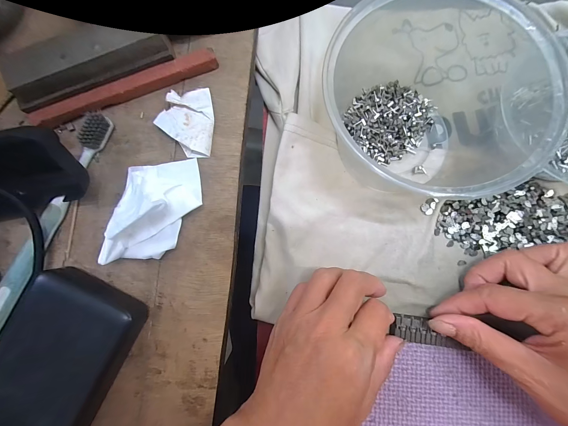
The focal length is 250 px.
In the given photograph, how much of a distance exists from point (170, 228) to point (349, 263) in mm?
143

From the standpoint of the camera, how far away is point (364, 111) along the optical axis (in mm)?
219

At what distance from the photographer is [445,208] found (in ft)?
0.68

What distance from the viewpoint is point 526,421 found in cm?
19.5

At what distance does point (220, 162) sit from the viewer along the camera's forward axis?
191mm

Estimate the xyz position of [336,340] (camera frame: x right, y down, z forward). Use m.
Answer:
(0.030, 0.074, 0.143)

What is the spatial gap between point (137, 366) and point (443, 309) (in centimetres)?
23.2

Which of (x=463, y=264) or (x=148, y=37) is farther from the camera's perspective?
(x=463, y=264)

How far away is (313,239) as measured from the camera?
20.6 centimetres

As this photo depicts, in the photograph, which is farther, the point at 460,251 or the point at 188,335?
the point at 460,251

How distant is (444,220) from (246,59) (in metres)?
0.21

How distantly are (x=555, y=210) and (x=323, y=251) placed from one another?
189 mm

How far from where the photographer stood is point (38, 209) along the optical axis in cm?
17.6

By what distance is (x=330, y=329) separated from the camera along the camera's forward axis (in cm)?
14.8

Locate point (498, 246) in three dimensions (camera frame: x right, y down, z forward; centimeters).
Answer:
(17.5, 2.7, 20.1)

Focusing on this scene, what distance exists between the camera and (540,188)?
20.6 centimetres

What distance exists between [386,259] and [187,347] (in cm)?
16.9

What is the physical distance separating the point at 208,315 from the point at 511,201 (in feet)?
0.85

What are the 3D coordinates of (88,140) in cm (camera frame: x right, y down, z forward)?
(-14.3, -5.3, 18.0)

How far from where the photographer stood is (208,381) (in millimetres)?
177

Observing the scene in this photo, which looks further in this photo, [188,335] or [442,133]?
[442,133]
